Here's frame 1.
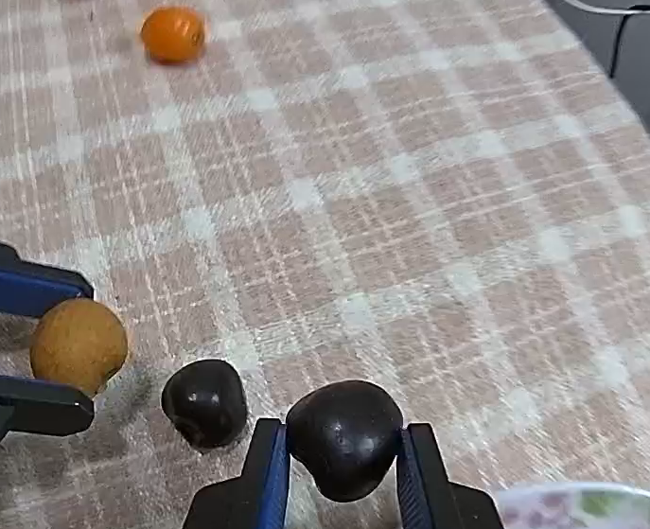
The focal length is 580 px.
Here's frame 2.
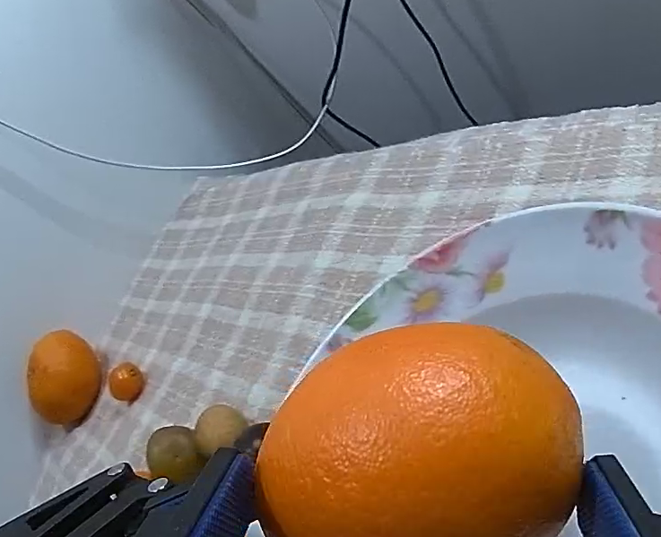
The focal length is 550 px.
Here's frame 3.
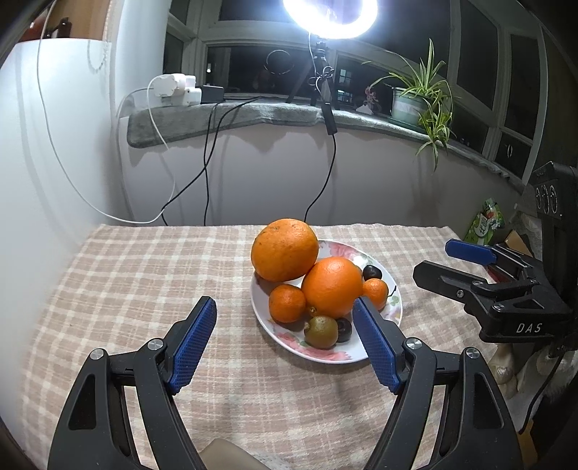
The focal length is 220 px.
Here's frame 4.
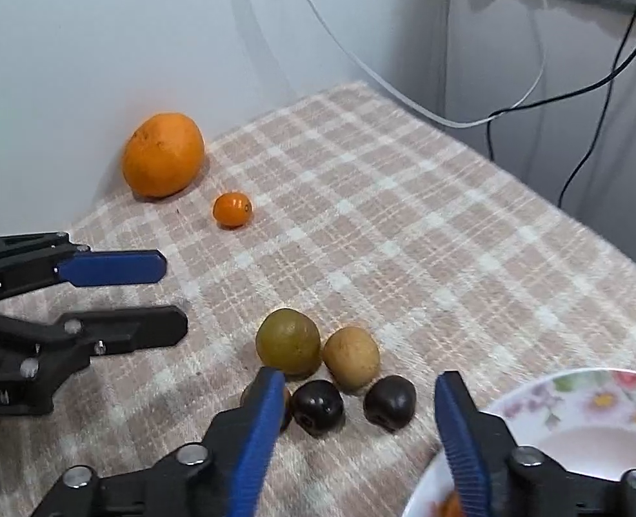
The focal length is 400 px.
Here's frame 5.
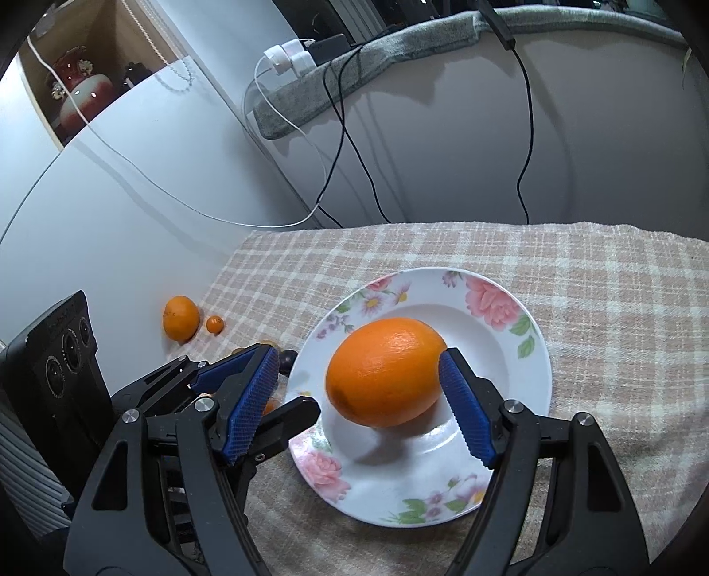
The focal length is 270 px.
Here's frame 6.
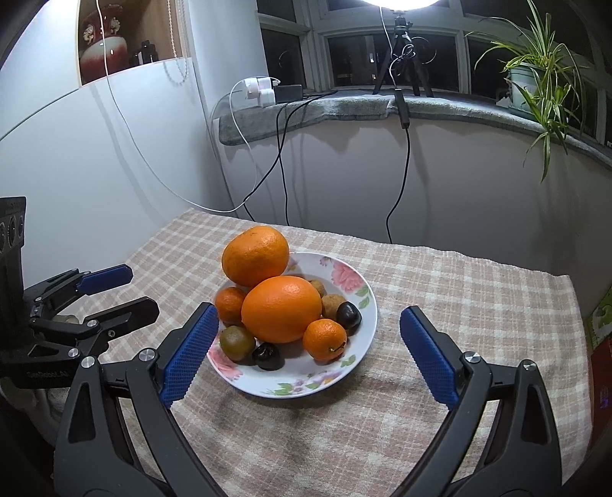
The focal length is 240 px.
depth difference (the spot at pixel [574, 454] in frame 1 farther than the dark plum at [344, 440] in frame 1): 56mm
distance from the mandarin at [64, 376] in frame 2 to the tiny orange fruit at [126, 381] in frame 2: 78mm
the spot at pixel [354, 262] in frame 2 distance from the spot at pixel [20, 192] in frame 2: 326mm
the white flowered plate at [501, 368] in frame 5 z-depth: 145mm
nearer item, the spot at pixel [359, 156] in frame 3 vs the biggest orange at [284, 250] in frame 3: the biggest orange at [284, 250] in frame 3
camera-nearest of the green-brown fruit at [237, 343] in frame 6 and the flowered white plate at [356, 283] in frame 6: the green-brown fruit
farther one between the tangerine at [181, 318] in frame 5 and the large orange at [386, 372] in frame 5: the tangerine
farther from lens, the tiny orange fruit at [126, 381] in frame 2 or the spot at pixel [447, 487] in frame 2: the tiny orange fruit at [126, 381] in frame 2
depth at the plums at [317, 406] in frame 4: 168mm
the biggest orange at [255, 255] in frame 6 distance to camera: 221mm
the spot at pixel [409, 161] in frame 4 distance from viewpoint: 297mm
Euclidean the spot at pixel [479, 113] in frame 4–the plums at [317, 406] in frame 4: 437mm
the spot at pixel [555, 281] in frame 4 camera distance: 209mm
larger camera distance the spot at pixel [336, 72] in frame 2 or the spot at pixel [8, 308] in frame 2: the spot at pixel [336, 72] in frame 2
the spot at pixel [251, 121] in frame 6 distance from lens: 479mm
